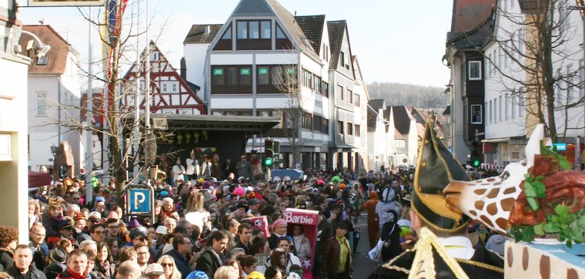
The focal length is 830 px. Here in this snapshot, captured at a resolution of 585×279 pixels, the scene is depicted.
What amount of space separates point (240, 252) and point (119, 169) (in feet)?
15.7

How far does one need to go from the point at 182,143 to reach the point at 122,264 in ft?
93.4

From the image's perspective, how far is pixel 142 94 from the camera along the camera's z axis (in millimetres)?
16859

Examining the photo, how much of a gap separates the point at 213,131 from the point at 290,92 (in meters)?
16.1

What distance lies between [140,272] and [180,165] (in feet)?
76.8

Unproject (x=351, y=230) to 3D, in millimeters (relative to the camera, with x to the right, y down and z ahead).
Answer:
(1435, 2187, 20062)

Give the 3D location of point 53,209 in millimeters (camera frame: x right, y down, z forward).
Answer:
(-3520, 1024, 12219)

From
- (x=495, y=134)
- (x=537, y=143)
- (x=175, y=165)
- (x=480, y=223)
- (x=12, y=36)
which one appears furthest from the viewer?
(x=495, y=134)

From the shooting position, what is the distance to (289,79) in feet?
173

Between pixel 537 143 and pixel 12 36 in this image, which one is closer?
pixel 537 143

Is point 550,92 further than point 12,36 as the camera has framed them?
Yes

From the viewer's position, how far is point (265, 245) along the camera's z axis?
11086mm

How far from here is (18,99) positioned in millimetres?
12266

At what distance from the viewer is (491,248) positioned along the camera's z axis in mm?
11133

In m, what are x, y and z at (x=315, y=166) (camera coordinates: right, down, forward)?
(1.66, 1.99, 61.22)

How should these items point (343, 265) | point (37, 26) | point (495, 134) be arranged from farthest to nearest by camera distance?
point (37, 26) → point (495, 134) → point (343, 265)

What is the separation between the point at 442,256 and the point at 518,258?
0.76 meters

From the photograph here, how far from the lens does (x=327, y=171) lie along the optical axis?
4762 centimetres

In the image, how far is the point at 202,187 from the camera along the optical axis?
24172 mm

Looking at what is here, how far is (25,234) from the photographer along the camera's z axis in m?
12.5

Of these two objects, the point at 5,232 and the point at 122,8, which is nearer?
the point at 5,232

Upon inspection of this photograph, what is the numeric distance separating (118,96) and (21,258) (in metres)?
6.42

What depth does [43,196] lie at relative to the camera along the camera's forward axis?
840 inches
